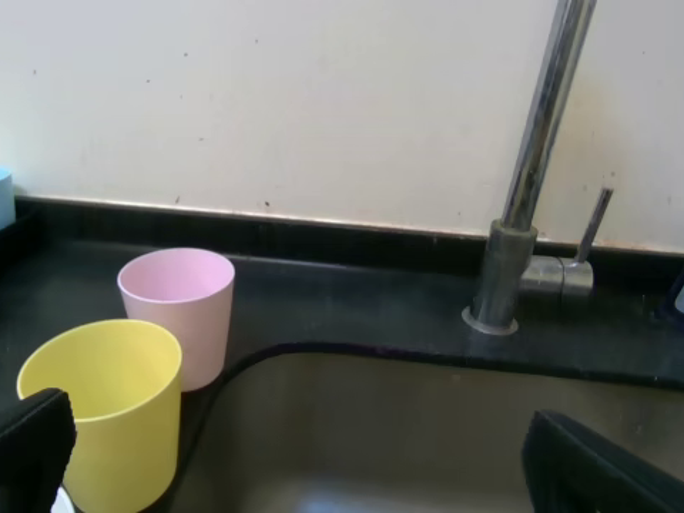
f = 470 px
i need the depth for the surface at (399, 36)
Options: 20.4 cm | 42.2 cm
42.2 cm
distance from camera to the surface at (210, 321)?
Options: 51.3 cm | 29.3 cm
29.3 cm
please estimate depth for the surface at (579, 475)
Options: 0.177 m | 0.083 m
0.083 m
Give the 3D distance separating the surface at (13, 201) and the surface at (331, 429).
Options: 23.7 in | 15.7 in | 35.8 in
15.7 in
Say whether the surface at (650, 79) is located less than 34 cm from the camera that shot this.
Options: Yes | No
No
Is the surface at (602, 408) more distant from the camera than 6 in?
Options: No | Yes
Yes
